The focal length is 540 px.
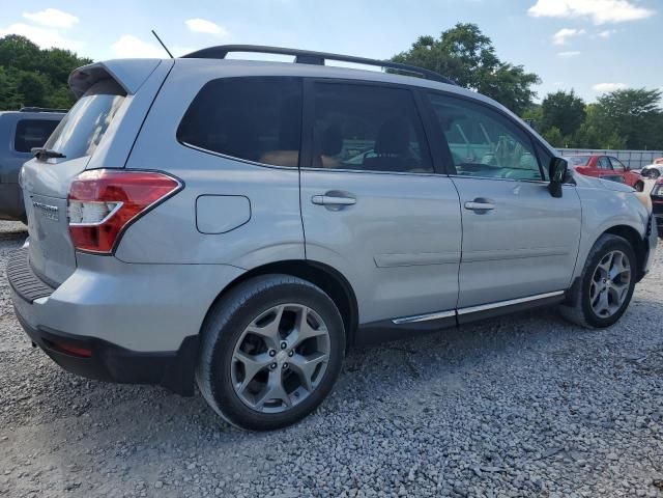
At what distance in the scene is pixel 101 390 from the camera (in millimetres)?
3195

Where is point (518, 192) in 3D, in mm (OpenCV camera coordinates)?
(1249, -377, 3584)

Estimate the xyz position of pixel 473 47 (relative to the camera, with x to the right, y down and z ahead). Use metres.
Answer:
(16.50, -23.34, 62.16)

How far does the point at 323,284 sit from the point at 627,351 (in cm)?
246

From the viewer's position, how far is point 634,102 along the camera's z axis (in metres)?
72.1

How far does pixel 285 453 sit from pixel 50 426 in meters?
1.26

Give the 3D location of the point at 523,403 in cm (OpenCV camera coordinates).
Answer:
(111, 89, 310)

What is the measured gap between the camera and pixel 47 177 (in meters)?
2.62

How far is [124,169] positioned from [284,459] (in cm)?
151

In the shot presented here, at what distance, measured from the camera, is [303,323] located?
2.76 meters

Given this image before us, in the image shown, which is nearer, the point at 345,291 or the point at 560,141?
the point at 345,291

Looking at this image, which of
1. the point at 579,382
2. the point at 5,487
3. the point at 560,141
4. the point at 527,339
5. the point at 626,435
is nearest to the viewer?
the point at 5,487

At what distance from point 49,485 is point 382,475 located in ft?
4.79

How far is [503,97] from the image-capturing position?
59.5 metres

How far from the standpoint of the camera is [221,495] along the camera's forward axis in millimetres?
2281

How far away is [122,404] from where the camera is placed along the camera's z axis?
3.06 meters

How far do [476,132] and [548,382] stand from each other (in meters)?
1.69

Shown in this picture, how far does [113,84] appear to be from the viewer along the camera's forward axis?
8.80ft

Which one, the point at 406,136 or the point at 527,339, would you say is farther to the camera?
the point at 527,339

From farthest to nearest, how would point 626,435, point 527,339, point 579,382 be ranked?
point 527,339 → point 579,382 → point 626,435

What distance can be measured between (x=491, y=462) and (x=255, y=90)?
7.06ft

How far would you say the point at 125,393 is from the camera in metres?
3.17
